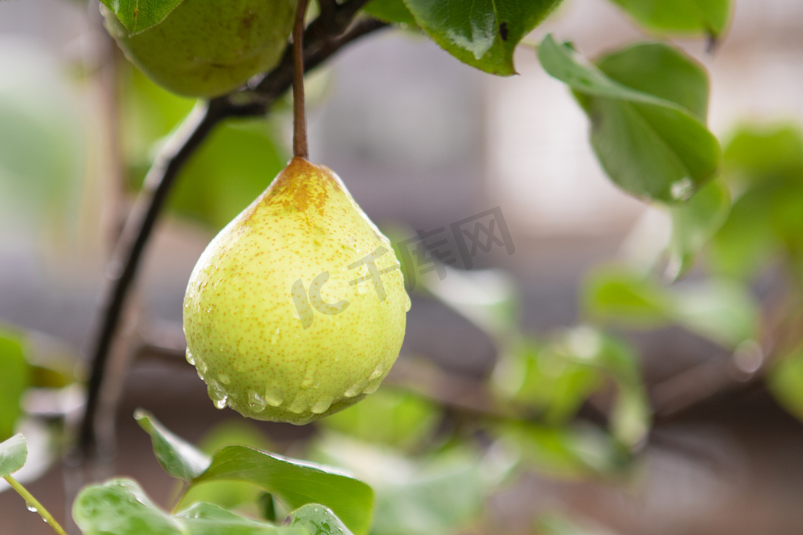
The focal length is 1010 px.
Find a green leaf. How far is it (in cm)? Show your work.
Position in the image: (642, 117)
Endpoints: (551, 35), (702, 184)
Span in pixels = √((702 − 551)² + (184 − 35)²) = 212 px
Physical span ≈ 7.3 cm
Distance = focal length × physical span / span in pixels = 1010 × 7.3 / 212 = 34.8 cm
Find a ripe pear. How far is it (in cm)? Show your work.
Position in the image: (294, 301)
Endpoints: (263, 419), (330, 172)
Span in pixels = √((330 − 263)² + (419 − 172)²) = 256 px
Physical span ≈ 7.5 cm
Distance = focal length × physical span / span in pixels = 1010 × 7.5 / 256 = 29.6 cm
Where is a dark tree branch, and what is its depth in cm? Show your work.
Position in the image: (136, 249)
Endpoints: (80, 453), (210, 101)
Span in pixels = √((210 − 80)² + (453 − 101)²) = 375 px
Physical span ≈ 15.5 cm
Distance = focal length × physical span / span in pixels = 1010 × 15.5 / 375 = 41.7 cm
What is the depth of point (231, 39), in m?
0.31
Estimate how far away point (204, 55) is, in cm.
31.7
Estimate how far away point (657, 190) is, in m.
0.35
